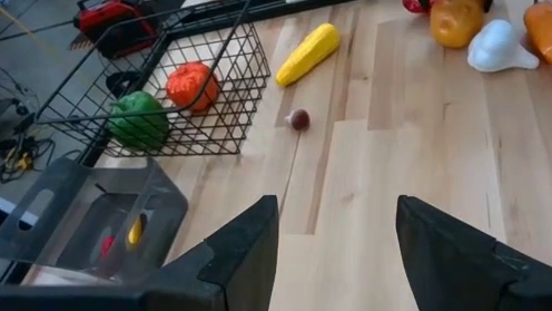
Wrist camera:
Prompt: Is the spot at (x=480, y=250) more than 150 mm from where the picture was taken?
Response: no

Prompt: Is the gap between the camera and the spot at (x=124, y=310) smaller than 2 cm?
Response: no

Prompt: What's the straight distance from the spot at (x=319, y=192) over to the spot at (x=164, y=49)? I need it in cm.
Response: roughly 52.5 cm

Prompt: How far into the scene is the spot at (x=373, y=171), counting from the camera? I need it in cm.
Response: roughly 39.1 cm

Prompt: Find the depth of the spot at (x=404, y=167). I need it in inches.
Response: roughly 14.9 in

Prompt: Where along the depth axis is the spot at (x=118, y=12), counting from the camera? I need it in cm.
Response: roughly 271.3 cm

